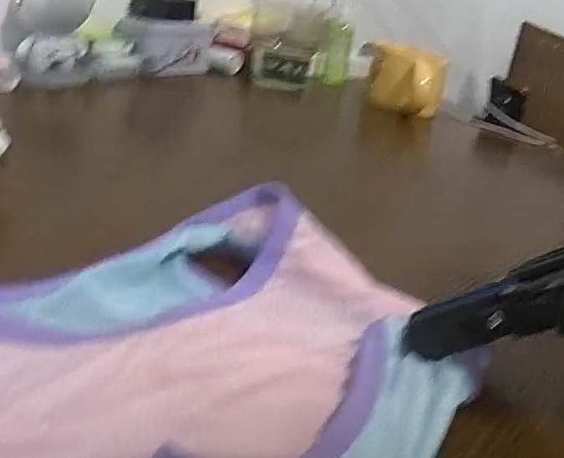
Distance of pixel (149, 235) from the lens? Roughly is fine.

34 centimetres

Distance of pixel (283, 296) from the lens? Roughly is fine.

29 centimetres

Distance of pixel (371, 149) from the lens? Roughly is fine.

58 centimetres

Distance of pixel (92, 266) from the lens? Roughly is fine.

30 centimetres

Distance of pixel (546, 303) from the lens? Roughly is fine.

21 centimetres

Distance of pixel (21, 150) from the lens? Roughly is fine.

43 centimetres

